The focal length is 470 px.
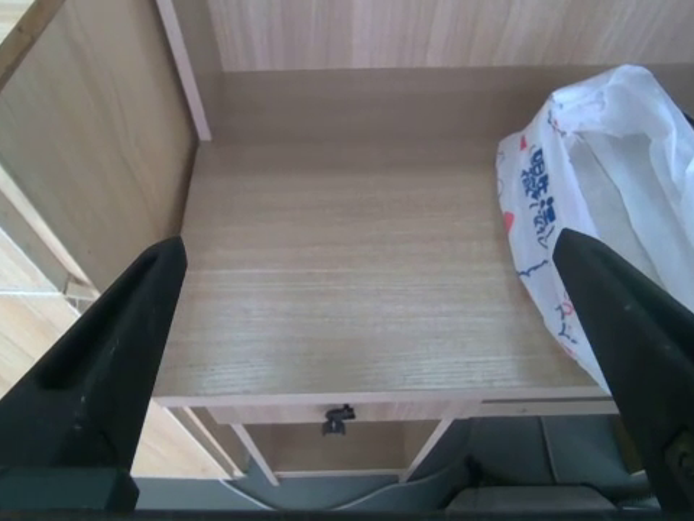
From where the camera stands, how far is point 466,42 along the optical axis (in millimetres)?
670

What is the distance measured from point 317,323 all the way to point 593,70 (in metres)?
0.567

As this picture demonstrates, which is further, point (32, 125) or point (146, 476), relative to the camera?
point (146, 476)

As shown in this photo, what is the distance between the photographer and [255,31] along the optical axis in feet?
2.091

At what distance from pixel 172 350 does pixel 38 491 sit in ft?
1.315

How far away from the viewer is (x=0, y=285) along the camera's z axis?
0.334 meters

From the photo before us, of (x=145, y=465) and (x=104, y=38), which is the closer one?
(x=104, y=38)

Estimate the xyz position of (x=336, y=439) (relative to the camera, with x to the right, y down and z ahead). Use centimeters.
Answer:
(-2.3, 37.1, 98.3)

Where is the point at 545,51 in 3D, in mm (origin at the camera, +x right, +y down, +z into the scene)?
(280, -295, 689)

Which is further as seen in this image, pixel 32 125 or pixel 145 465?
pixel 145 465

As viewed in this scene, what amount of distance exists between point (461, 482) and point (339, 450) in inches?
11.57

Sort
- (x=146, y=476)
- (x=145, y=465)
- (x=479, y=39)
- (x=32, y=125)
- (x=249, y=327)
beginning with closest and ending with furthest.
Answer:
(x=32, y=125), (x=249, y=327), (x=479, y=39), (x=145, y=465), (x=146, y=476)

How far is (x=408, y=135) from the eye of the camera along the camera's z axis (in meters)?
0.620

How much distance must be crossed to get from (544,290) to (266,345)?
0.858ft

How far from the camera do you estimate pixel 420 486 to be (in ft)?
3.403

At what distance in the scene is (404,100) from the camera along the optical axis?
0.659 metres

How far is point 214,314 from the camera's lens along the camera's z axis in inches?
18.15

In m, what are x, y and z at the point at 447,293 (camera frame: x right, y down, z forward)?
(0.101, 0.033, 0.486)

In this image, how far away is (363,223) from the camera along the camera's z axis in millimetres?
533

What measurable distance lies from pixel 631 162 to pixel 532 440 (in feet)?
2.492

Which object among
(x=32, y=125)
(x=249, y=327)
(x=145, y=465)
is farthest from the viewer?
(x=145, y=465)

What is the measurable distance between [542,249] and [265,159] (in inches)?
13.06

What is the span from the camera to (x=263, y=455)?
2.655 ft
